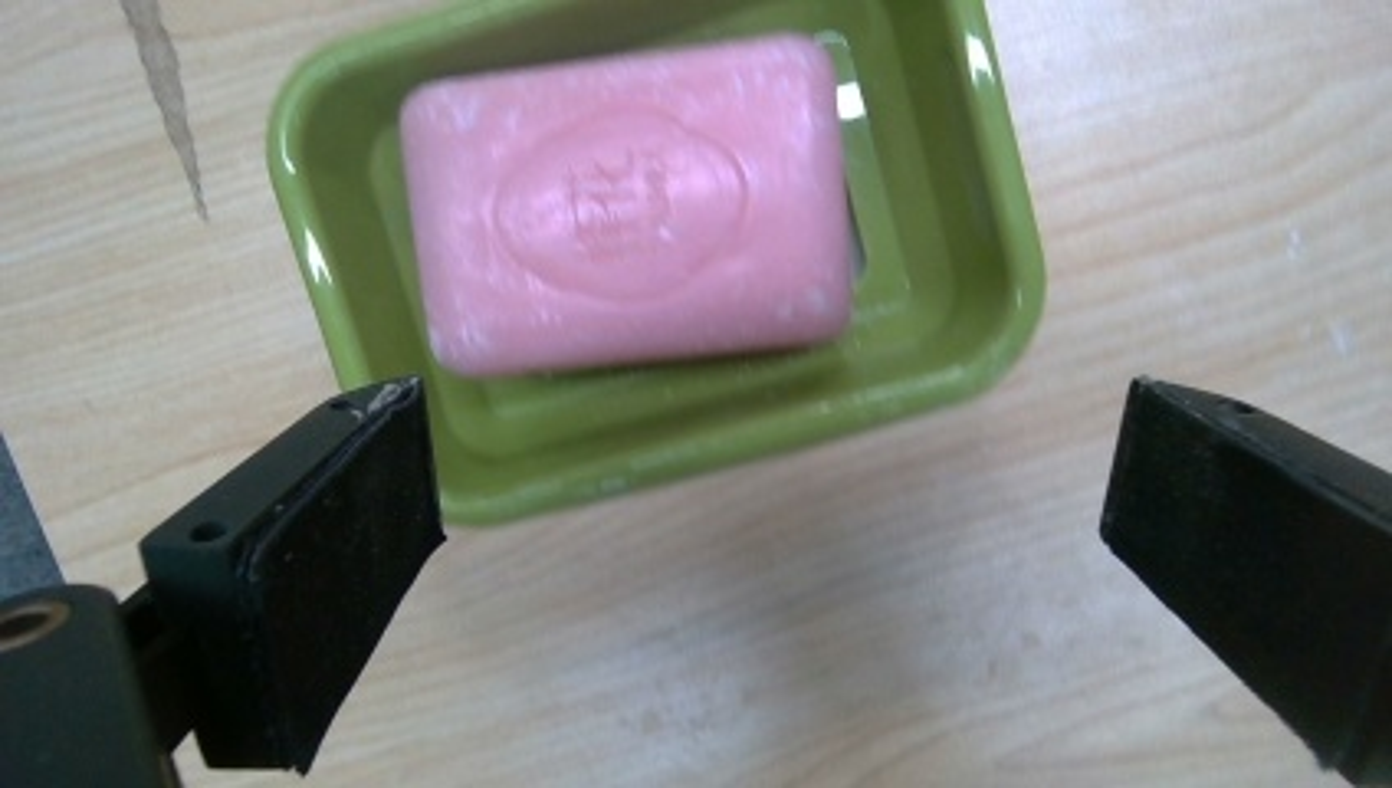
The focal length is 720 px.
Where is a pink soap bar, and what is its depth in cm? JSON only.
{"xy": [628, 198], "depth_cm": 12.1}
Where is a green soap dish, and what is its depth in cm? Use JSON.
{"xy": [989, 313], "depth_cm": 13.0}
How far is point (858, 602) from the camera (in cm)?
16.9
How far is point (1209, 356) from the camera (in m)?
0.157
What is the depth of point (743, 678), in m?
0.173
